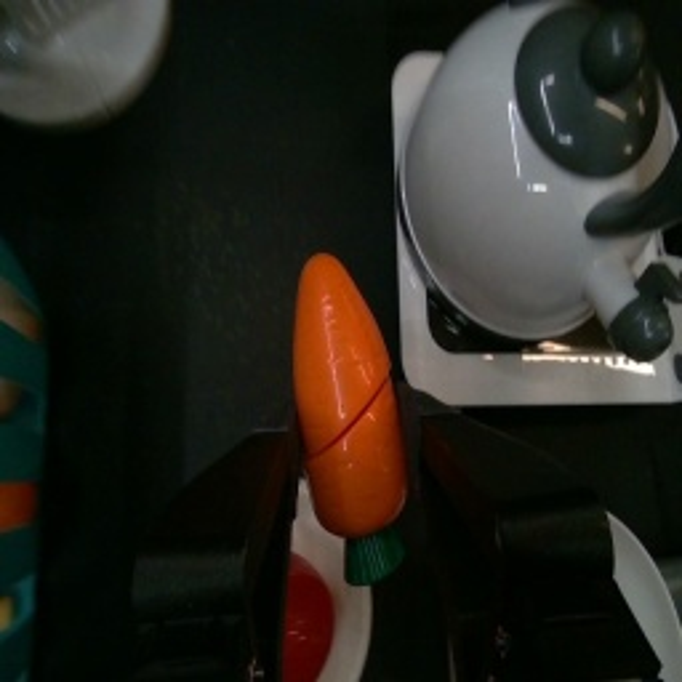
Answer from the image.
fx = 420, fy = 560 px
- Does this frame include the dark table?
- yes
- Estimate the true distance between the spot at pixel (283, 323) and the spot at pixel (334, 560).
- 9.5 centimeters
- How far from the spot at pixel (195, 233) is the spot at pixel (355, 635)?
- 17.6 centimeters
